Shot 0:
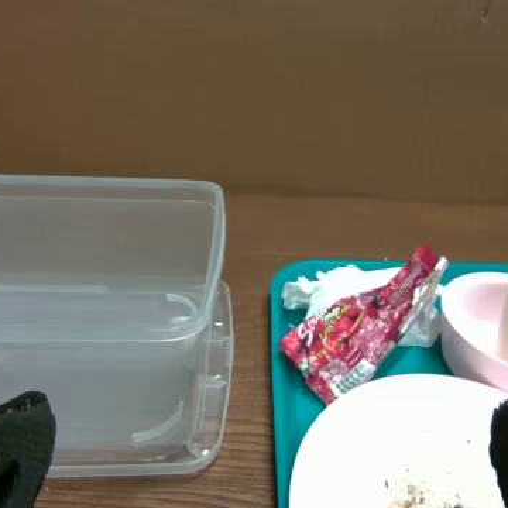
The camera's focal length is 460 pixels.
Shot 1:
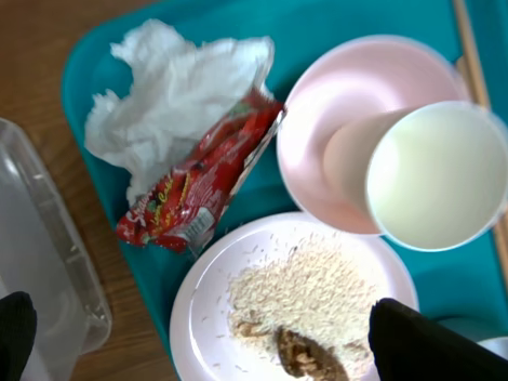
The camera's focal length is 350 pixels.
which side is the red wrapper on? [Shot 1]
left
